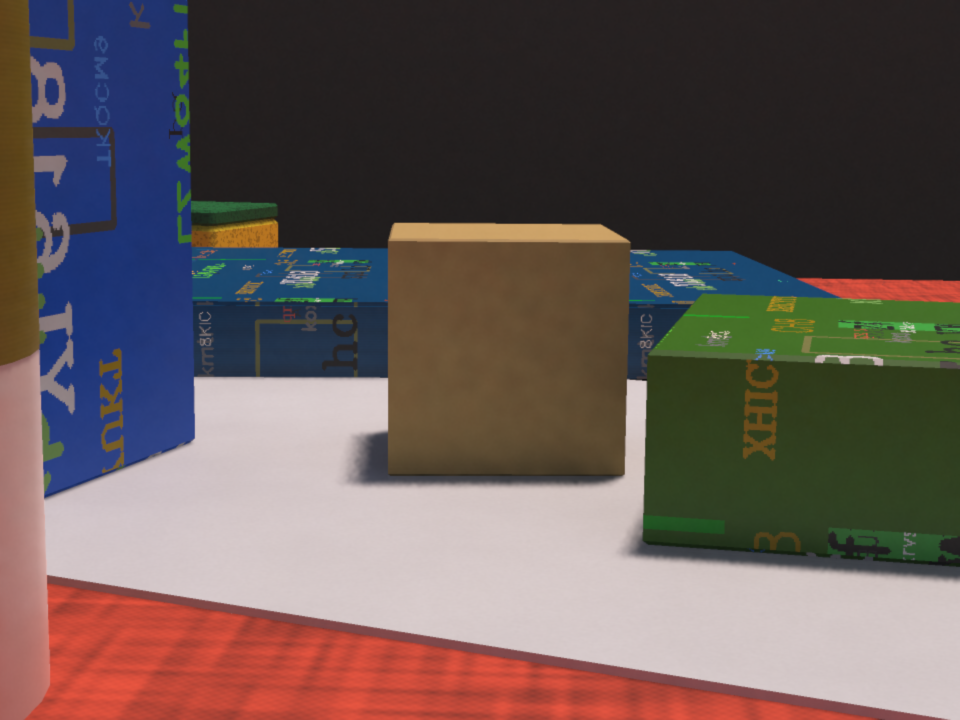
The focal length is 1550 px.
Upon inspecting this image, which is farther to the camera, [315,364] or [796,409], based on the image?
[315,364]

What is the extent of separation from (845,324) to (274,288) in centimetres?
19.6

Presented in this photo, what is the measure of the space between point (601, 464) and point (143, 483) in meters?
0.08

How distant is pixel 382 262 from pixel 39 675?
0.34 m

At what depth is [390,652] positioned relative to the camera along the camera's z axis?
19.5cm

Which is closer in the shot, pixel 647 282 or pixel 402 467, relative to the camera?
pixel 402 467

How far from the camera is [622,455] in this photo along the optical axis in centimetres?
28.7

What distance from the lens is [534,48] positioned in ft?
2.89

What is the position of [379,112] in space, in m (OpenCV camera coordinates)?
(-0.058, -0.142, 0.893)

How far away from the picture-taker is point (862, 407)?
0.755 feet

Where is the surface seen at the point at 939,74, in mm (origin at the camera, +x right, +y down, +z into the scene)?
(257, -160, 868)

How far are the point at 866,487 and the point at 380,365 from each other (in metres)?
0.18

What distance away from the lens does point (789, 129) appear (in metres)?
0.88

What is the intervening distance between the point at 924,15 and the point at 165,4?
25.96 inches

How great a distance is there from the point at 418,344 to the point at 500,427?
22 millimetres

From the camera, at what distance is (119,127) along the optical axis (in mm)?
281

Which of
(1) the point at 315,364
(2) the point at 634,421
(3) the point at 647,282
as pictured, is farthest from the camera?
(3) the point at 647,282

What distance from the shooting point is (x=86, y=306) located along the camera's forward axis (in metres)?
0.28

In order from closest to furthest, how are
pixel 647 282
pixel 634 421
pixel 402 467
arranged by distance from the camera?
pixel 402 467 → pixel 634 421 → pixel 647 282

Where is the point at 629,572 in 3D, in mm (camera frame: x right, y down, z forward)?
(22, 31, 227)

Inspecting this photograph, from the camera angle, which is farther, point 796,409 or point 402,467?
point 402,467

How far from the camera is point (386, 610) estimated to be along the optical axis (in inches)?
8.19

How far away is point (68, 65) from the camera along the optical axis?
26.5cm
